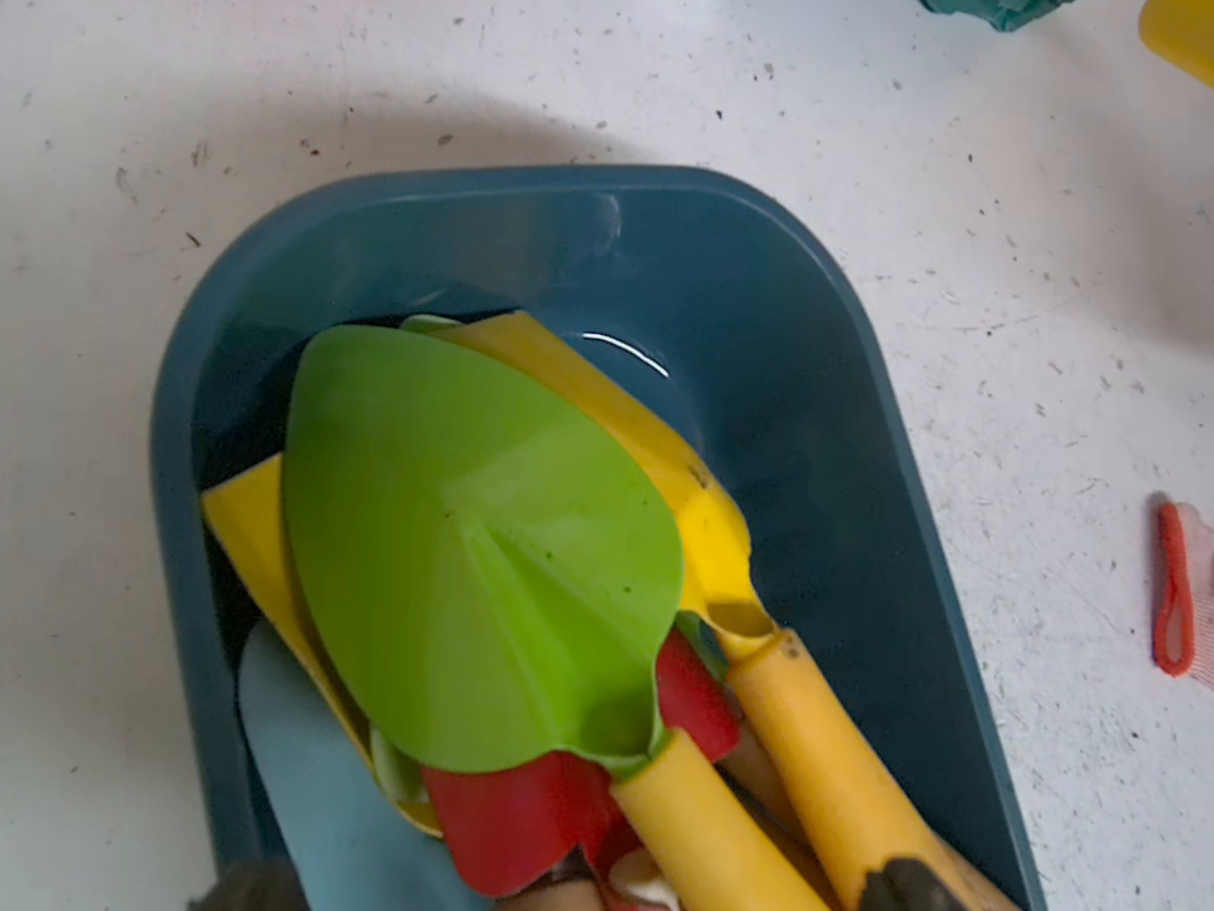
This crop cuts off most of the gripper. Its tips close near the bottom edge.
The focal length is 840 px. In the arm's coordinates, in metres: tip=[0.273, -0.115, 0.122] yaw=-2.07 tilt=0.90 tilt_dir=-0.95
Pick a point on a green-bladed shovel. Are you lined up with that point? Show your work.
Green-bladed shovel: pixel (479, 564)
Going straight down, the gripper lands at: (374, 822)
Error right in the image ≈ 0.008 m
Error up in the image ≈ 0.044 m
Image right, in the arm's axes = (cos(yaw), sin(yaw)) = (cos(-2.07), sin(-2.07)) = (-0.479, -0.878)
Image up, in the arm's axes = (-sin(yaw), cos(yaw)) = (0.878, -0.479)
Move = error right · image right + error up · image up = 0.008 · (-0.479, -0.878) + 0.044 · (0.878, -0.479) = (0.035, -0.028) m
New position = tip + move = (0.273, -0.115) + (0.035, -0.028) = (0.308, -0.143) m
Length of the move = √(0.035² + (-0.028)²) = 0.045 m
Lined up (within 0.02 m)? 0.045 ≥ 0.02, so no
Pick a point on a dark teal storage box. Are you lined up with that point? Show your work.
Dark teal storage box: pixel (686, 236)
Going straight down, the gripper lands at: (374, 822)
Error right in the image ≈ 0.067 m
Error up in the image ≈ 0.130 m
Image right, in the arm's axes = (cos(yaw), sin(yaw)) = (cos(-2.07), sin(-2.07)) = (-0.479, -0.878)
Image up, in the arm's axes = (-sin(yaw), cos(yaw)) = (0.878, -0.479)
Move = error right · image right + error up · image up = 0.067 · (-0.479, -0.878) + 0.130 · (0.878, -0.479) = (0.082, -0.121) m
New position = tip + move = (0.273, -0.115) + (0.082, -0.121) = (0.355, -0.236) m
Length of the move = √(0.082² + (-0.121)²) = 0.146 m
Lined up (within 0.02 m)? 0.146 ≥ 0.02, so no
